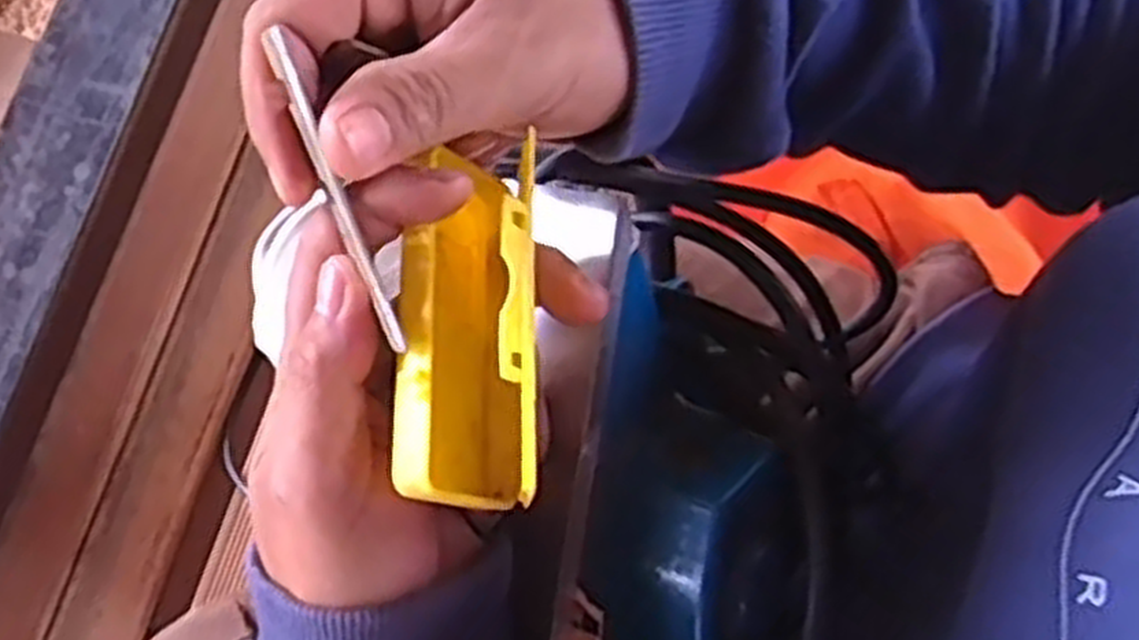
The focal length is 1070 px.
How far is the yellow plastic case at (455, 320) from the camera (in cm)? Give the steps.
Opposite edges: (462, 156), (462, 509)
True span ≈ 8.9 cm
Span in the image = 509 − 156 = 353 px
Depth = focal length × true span / span in the image = 1070 × 8.9 / 353 = 27.0 cm
